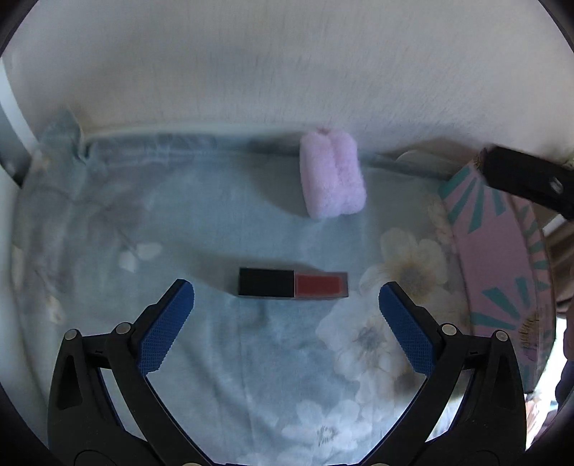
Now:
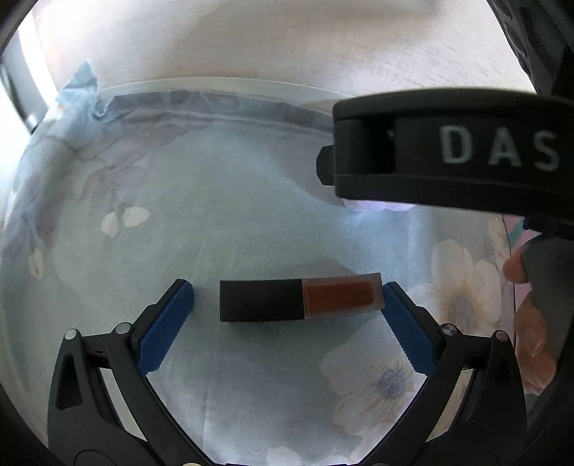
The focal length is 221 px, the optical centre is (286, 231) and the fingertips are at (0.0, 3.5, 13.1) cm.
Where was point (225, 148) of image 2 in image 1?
[209, 179]
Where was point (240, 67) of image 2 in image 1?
[215, 112]
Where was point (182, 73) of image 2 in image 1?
[163, 118]
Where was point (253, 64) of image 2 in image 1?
[227, 108]
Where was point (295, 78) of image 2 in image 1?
[261, 116]
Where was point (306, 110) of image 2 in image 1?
[272, 142]
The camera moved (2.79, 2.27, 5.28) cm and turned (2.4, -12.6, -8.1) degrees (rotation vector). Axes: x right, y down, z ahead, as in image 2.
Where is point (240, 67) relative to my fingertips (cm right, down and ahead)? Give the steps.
In image 1: (215, 112)
Lens distortion: too large to triangulate
Depth by eye ≈ 14.7 cm
Right of the camera ≈ -4.0 cm
Down from the camera ≈ -14.0 cm
Offset = (right, down, depth) - fingertips = (-4.0, -14.0, 14.7) - (0.0, 3.5, 13.1) = (-4.0, -17.5, 1.6) cm
Is that point where the fingertips would close? no
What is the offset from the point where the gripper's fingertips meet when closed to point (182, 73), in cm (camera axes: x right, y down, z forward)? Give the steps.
In image 1: (163, 118)
Lens distortion: too large to triangulate
Depth by eye ≈ 14.9 cm
Right of the camera ≈ -9.8 cm
Down from the camera ≈ -14.8 cm
Offset = (right, down, depth) - fingertips = (-9.8, -14.8, 14.9) - (0.0, 3.5, 13.1) = (-9.8, -18.3, 1.8) cm
Is that point where the fingertips would close? no
